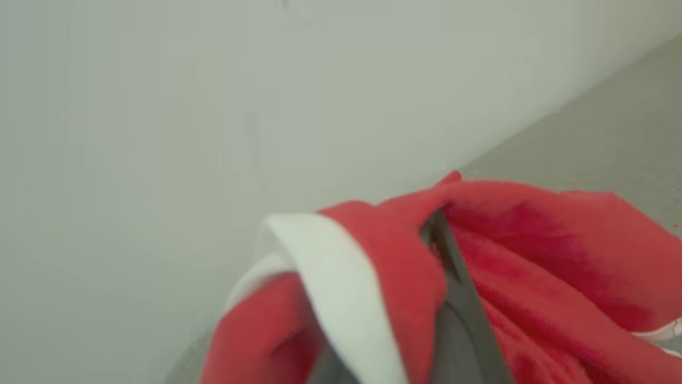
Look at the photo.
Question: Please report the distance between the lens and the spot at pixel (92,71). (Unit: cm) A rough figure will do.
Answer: 36 cm

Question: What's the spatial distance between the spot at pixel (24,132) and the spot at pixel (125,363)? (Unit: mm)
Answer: 231 mm

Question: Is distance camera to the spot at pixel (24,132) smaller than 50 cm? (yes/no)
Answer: Yes

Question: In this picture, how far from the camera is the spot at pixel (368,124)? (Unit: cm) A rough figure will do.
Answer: 47 cm

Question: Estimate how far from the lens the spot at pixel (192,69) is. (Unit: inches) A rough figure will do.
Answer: 15 in

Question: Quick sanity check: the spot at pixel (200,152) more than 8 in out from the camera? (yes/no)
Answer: Yes

